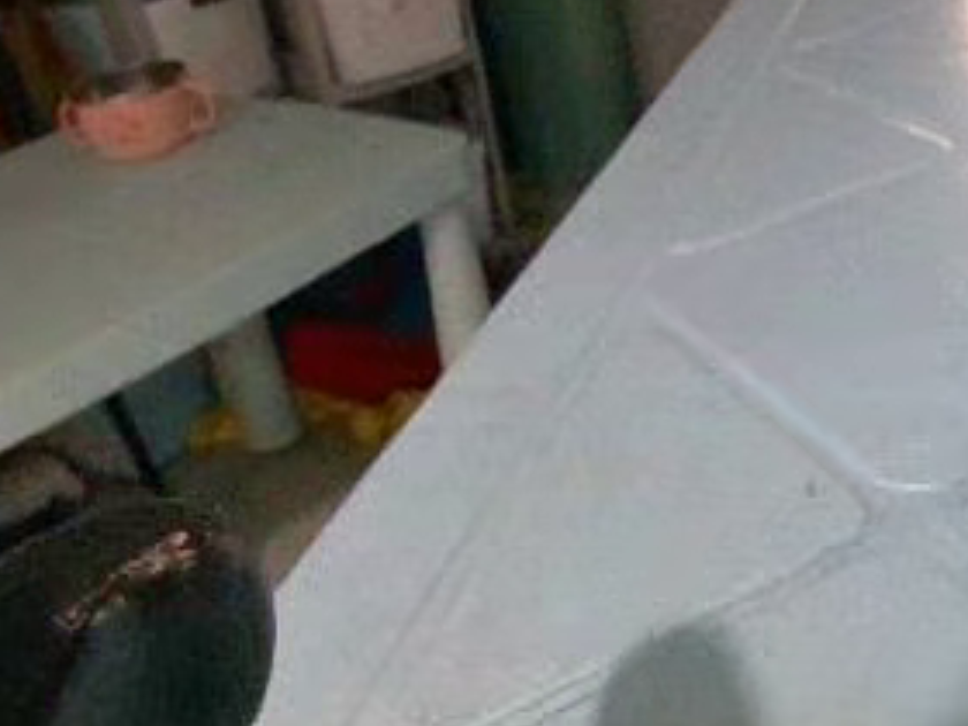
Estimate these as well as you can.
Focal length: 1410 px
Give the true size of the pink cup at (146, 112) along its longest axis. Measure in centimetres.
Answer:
Judging from the image, the pink cup at (146, 112) is about 12.9 centimetres long.
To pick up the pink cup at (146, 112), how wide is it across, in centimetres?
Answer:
The pink cup at (146, 112) measures 7.5 centimetres across.
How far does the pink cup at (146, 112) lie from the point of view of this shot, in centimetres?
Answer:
From the viewpoint of this photo, the pink cup at (146, 112) is 118.6 centimetres away.
